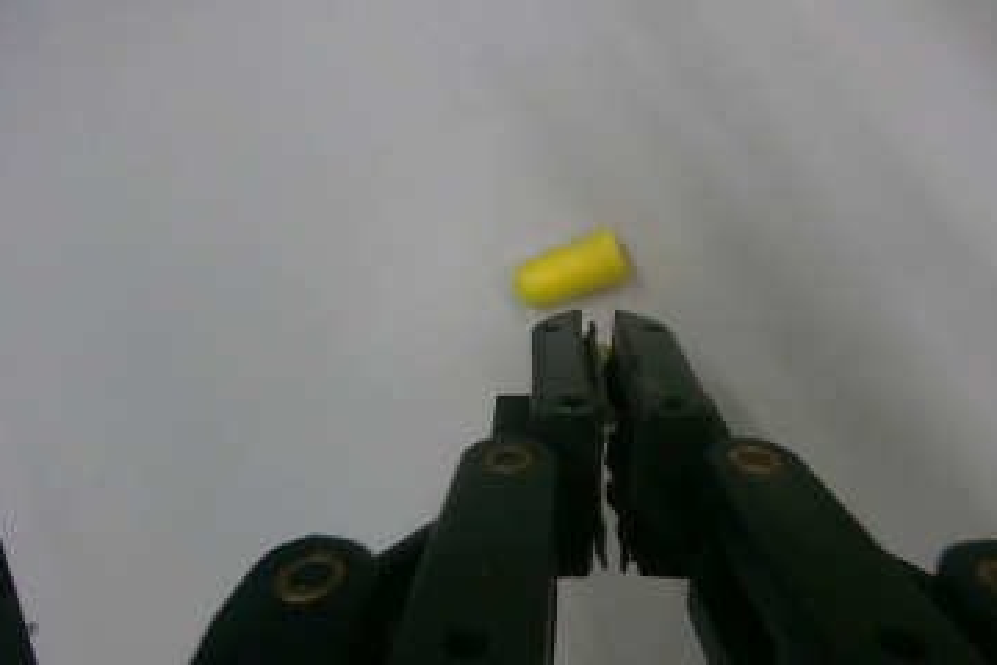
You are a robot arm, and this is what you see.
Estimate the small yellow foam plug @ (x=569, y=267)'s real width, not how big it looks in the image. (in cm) Around 1.1 cm
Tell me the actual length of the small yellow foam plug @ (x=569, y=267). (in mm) Around 25 mm
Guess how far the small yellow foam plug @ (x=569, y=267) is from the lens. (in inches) Around 5.2 in
